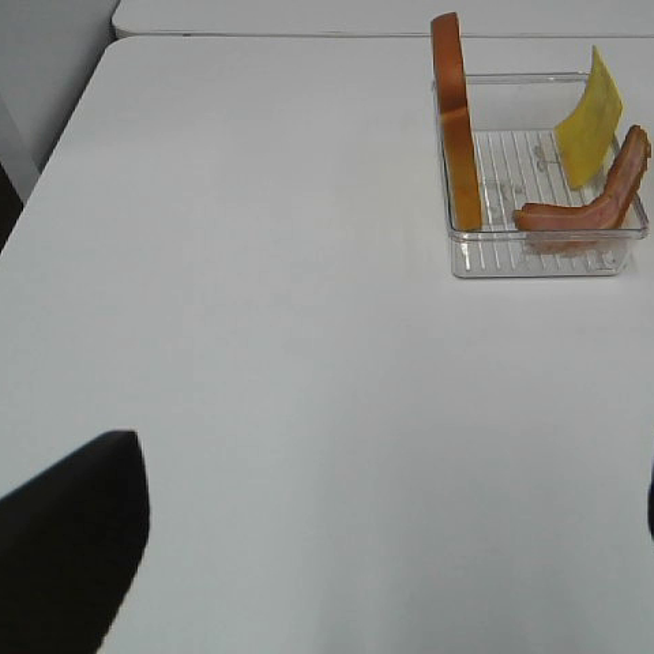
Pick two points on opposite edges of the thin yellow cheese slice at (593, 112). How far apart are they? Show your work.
Real size ≈ 8.3 cm
Opposite edges: (565, 175), (611, 76)
Apparent size = sqrt((611 - 565)^2 + (175 - 76)^2) = 109 px
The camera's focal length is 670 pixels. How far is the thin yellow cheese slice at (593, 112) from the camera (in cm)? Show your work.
Depth = focal length * real size / apparent size = 670 * 8.3 / 109 = 51.0 cm
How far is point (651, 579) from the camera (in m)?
0.346
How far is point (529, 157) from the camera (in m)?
0.572
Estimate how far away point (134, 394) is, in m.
0.414
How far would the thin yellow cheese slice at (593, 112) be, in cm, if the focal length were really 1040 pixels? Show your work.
Depth = focal length * real size / apparent size = 1040 * 8.3 / 109 = 79.2 cm
